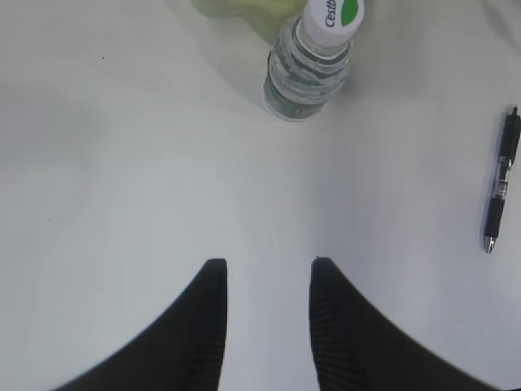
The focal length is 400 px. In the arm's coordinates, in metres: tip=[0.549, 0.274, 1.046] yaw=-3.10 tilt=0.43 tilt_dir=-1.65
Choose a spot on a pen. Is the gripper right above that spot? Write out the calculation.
Pen: at (501, 183)
Spot straight below the gripper: (249, 234)
Offset right in the picture ≈ 0.250 m
Offset up in the picture ≈ 0.051 m
Picture right, in the arm's axes = (cos(yaw), sin(yaw)) = (cos(-3.10), sin(-3.10)) = (-0.999, -0.042)
Picture up, in the arm's axes = (-sin(yaw), cos(yaw)) = (0.042, -0.999)
Move = offset right × picture right + offset up × picture up = 0.250 × (-0.999, -0.042) + 0.051 × (0.042, -0.999) = (-0.248, -0.061) m
Target = tip + move = (0.549, 0.274) + (-0.248, -0.061) = (0.301, 0.213) m
Distance to move = √((-0.248)² + (-0.061)²) = 0.255 m
Lined up (within 0.02 m)? 0.255 ≥ 0.02, so no
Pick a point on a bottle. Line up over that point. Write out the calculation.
Bottle: at (313, 57)
Spot straight below the gripper: (249, 234)
Offset right in the picture ≈ 0.036 m
Offset up in the picture ≈ 0.123 m
Picture right, in the arm's axes = (cos(yaw), sin(yaw)) = (cos(-3.10), sin(-3.10)) = (-0.999, -0.042)
Picture up, in the arm's axes = (-sin(yaw), cos(yaw)) = (0.042, -0.999)
Move = offset right × picture right + offset up × picture up = 0.036 × (-0.999, -0.042) + 0.123 × (0.042, -0.999) = (-0.031, -0.124) m
Target = tip + move = (0.549, 0.274) + (-0.031, -0.124) = (0.518, 0.150) m
Distance to move = √((-0.031)² + (-0.124)²) = 0.128 m
Already lined up (within 0.02 m)? 0.128 ≥ 0.02, so no
